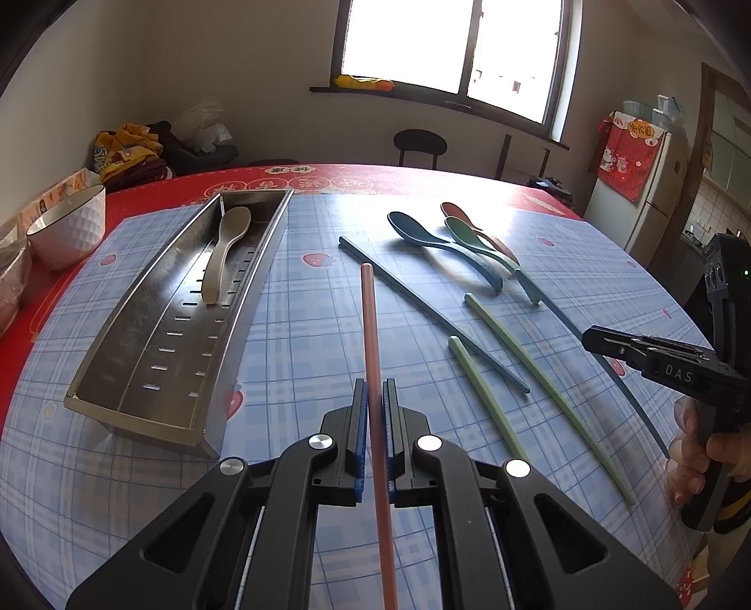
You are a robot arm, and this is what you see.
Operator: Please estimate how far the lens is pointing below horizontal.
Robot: 40 degrees
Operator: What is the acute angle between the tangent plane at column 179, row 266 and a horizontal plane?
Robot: 89 degrees
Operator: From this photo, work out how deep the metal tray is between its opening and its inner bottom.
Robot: 4.0 cm
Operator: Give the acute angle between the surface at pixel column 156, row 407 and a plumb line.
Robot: 89 degrees
